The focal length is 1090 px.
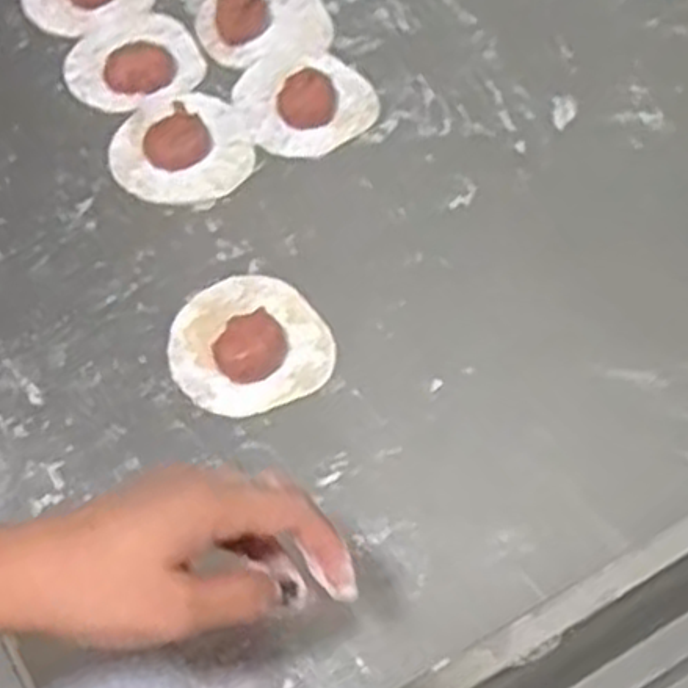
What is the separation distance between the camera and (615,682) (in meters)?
0.493

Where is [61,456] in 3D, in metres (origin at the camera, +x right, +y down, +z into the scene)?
(-0.143, 0.057, 0.540)

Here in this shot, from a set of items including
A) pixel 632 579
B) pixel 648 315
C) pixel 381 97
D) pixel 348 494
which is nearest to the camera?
pixel 632 579

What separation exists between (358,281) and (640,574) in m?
0.220

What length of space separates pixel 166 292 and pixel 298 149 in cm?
12.3

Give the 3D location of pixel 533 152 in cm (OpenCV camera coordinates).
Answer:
(10.8, -11.0, 65.7)

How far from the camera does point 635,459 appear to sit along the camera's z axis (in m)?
0.556

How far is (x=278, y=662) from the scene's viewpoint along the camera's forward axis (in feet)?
1.613

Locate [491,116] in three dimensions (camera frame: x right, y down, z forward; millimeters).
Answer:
(85, -133, 667)

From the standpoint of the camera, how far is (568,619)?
461mm

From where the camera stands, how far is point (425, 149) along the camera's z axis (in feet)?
2.150

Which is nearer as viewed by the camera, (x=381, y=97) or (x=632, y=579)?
(x=632, y=579)

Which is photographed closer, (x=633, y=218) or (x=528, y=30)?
(x=633, y=218)

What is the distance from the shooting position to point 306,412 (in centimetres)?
55.9

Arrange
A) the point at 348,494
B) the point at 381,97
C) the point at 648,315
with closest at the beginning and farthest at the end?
1. the point at 348,494
2. the point at 648,315
3. the point at 381,97

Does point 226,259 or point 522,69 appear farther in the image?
point 522,69

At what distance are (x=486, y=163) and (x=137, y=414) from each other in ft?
0.831

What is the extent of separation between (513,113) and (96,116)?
24.7 cm

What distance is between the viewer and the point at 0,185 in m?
0.624

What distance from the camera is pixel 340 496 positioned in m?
0.537

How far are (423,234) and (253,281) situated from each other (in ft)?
0.324

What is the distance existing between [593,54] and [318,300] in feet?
0.787

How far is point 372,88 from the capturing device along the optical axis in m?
0.672
